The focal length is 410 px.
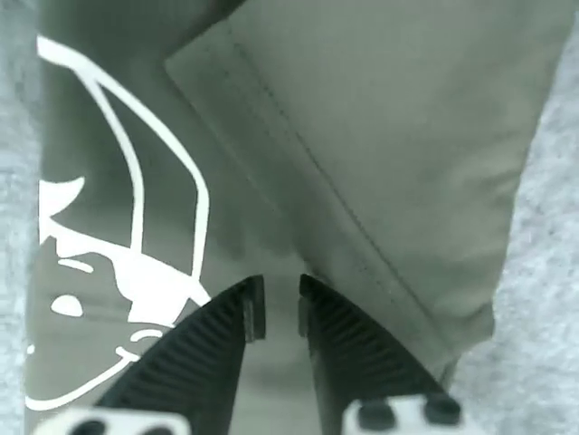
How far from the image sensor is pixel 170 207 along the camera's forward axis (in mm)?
127

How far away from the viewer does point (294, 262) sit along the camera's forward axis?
0.14m

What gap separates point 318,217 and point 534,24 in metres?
0.08

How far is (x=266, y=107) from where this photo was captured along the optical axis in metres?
0.12

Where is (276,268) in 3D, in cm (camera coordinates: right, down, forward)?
(-0.4, 1.7, 13.8)

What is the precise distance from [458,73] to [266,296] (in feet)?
0.30

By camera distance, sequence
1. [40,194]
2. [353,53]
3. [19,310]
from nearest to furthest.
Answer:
[353,53] < [40,194] < [19,310]

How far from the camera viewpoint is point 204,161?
0.12 m

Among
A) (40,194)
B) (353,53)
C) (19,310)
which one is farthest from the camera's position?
(19,310)

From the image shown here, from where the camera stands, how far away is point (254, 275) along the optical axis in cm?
13.9

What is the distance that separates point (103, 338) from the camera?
0.15 metres

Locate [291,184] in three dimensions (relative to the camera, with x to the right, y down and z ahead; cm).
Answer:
(0.1, -1.1, 12.6)

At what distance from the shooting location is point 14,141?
0.13 m

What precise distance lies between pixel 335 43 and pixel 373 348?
0.08 m

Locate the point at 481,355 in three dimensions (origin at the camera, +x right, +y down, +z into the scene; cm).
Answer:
(8.1, 5.7, 17.2)

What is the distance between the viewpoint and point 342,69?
0.11 meters

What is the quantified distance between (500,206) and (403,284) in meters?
0.04

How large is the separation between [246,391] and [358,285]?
0.06m

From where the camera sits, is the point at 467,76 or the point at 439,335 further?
the point at 439,335

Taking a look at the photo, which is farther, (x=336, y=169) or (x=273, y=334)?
(x=273, y=334)

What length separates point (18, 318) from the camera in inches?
6.10

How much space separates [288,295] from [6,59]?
0.11 metres

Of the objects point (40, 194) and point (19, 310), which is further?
point (19, 310)
